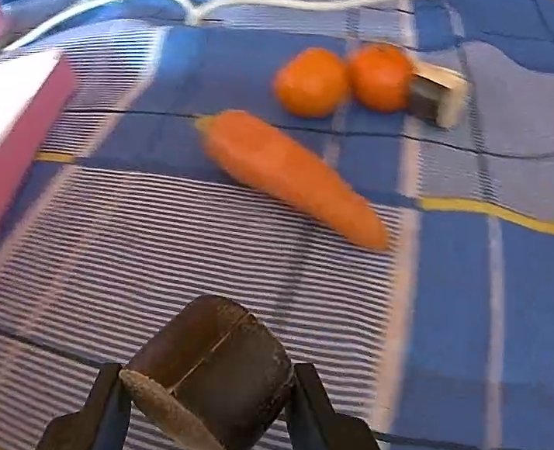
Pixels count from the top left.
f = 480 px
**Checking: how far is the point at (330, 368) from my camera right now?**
The point at (330, 368) lies at roughly 15.1 cm from the camera.

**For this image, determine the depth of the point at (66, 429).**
The z-distance from the camera to the point at (66, 429) is 8.2 cm.

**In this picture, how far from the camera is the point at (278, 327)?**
The camera sees the point at (278, 327) at a depth of 16.4 cm.

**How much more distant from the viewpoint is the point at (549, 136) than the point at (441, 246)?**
Along the optical axis, the point at (549, 136) is offset behind the point at (441, 246) by 4.5 cm.

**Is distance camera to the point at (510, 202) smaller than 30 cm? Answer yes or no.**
yes

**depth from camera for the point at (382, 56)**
Relative to the camera, the point at (382, 56) sits at a depth of 24.3 cm.

